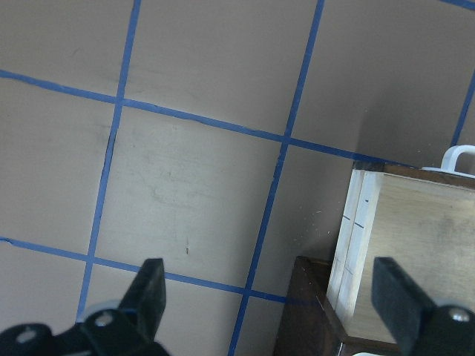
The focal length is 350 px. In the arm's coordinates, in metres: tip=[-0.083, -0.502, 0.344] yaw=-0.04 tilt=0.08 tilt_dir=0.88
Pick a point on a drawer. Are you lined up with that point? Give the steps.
Drawer: at (415, 245)
Spot straight below the gripper: (245, 171)
Gap right in the image ~ 0.189 m
Gap up in the image ~ -0.072 m
Image right, in the arm's axes = (cos(yaw), sin(yaw)) = (cos(-0.04), sin(-0.04)) = (0.999, -0.040)
Image up, in the arm's axes = (-sin(yaw), cos(yaw)) = (0.040, 0.999)
Move = gap right * image right + gap up * image up = 0.189 * (0.999, -0.040) + (-0.072) * (0.040, 0.999) = (0.186, -0.079) m
New position = tip + move = (-0.083, -0.502) + (0.186, -0.079) = (0.103, -0.581) m
Length of the move = sqrt(0.186**2 + (-0.079)**2) = 0.202 m
Lined up (within 0.02 m)? 0.202 >= 0.02, so no
